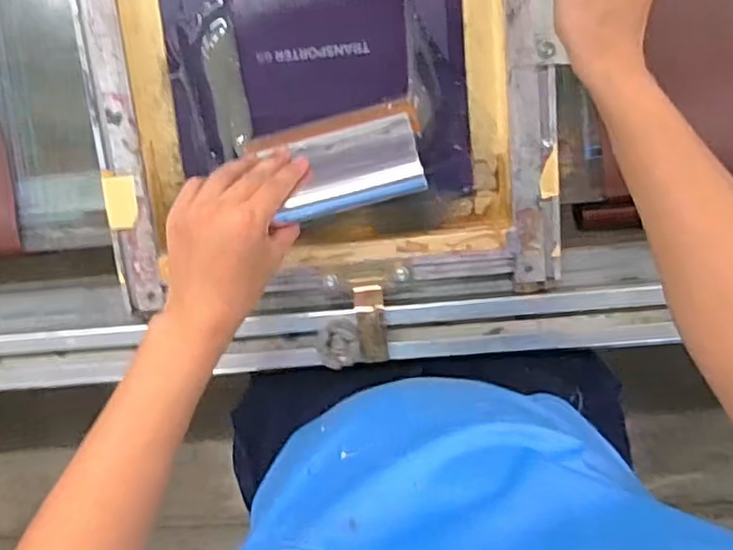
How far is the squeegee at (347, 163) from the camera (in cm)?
51.6
